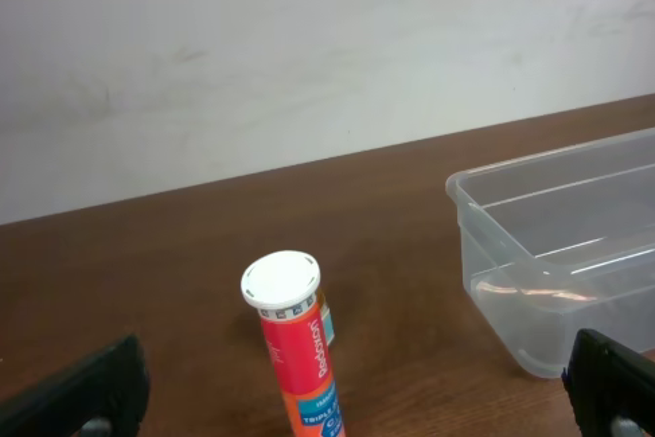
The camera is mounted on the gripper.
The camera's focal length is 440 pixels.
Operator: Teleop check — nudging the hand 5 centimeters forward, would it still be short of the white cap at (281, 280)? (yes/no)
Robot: Yes
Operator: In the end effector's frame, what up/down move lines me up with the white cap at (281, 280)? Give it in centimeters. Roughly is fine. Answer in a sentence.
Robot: The up/down move of the end effector in its own frame that lines it up with the white cap at (281, 280) is 4 centimeters down.
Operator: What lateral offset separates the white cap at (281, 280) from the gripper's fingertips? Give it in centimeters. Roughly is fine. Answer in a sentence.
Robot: For the fingers to line up with the white cap at (281, 280), the hand should shift 3 centimeters left.
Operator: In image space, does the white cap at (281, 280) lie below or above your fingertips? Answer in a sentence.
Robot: In the image, the white cap at (281, 280) is above the fingertips.
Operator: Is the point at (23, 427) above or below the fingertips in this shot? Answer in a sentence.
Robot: In the shot, the point at (23, 427) is below the fingertips.
